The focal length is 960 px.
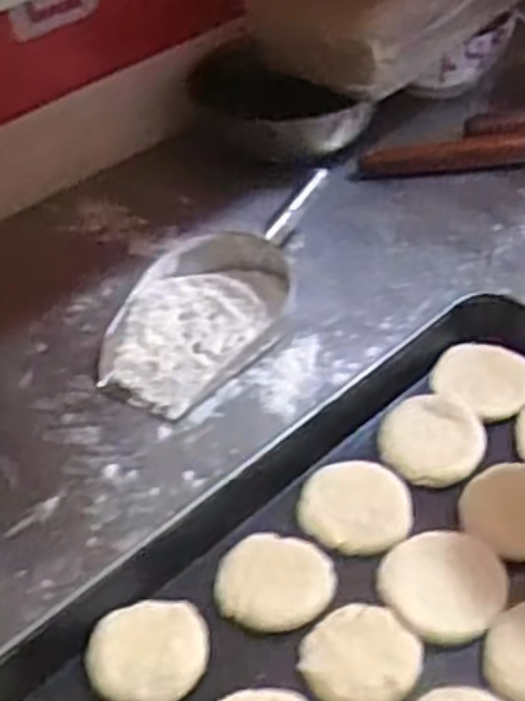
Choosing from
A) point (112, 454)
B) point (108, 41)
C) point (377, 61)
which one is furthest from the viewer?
point (108, 41)

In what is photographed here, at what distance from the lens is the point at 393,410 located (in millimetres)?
783

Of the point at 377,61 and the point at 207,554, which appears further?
the point at 377,61

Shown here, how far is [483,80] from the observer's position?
1.189m

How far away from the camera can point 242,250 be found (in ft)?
3.109

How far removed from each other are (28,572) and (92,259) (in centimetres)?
40.8

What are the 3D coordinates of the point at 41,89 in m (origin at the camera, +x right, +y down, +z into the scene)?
(-0.246, -0.291, 1.125)

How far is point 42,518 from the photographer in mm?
772

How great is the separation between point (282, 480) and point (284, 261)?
29.6 centimetres

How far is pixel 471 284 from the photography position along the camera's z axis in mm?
922

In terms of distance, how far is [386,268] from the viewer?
960 millimetres

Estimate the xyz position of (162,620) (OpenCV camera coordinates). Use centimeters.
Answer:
(-7.0, 18.7, 66.4)

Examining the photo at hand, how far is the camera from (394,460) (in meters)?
0.755

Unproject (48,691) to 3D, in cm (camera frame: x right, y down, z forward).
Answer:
(-14.2, 22.7, 64.0)

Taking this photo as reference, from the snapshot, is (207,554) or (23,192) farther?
(23,192)

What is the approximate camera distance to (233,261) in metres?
0.958

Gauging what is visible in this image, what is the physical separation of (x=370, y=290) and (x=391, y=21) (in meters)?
0.267

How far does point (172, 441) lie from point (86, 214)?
390 millimetres

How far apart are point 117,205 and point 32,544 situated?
0.476 metres

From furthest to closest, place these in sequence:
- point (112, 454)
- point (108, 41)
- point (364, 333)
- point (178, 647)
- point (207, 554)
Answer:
point (108, 41) > point (364, 333) > point (112, 454) > point (207, 554) > point (178, 647)

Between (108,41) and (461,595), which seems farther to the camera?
(108,41)

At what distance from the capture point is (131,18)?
43.28 inches

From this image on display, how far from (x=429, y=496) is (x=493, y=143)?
1.640ft
